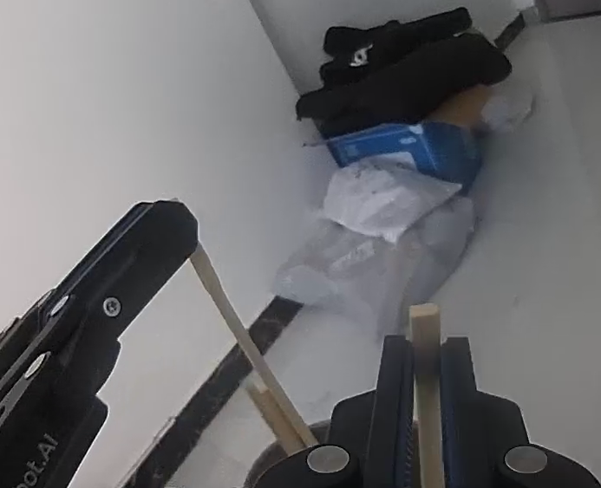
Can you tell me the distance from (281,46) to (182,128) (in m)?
0.375

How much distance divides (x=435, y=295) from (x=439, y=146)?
1.226ft

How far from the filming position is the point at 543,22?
6.965ft

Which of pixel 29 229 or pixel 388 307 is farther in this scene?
pixel 388 307

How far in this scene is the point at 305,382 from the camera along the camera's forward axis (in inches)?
43.91

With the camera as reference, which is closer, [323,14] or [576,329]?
[576,329]

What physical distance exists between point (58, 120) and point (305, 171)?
0.633m

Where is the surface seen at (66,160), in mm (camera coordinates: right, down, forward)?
(-463, -150, 965)

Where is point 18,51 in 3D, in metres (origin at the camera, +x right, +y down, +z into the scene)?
(-0.557, -0.343, 0.873)

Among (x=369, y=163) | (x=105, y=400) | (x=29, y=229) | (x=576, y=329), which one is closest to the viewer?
(x=576, y=329)

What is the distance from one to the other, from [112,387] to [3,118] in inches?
22.19

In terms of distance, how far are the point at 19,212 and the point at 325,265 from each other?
2.167 feet

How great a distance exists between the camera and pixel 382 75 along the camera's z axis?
1135 mm

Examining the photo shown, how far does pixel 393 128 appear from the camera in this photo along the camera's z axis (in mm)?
1195

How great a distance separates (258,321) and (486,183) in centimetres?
68.6

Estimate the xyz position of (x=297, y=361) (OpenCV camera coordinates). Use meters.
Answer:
(-0.013, 0.261, 1.188)

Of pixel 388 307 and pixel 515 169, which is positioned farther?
pixel 515 169

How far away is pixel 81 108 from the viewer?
0.974 metres

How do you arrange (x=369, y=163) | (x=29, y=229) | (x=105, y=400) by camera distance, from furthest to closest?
(x=369, y=163) > (x=105, y=400) > (x=29, y=229)

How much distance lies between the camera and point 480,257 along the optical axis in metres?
1.128

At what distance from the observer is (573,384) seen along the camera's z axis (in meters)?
0.763

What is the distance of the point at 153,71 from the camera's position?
106.3 cm

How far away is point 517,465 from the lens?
70mm
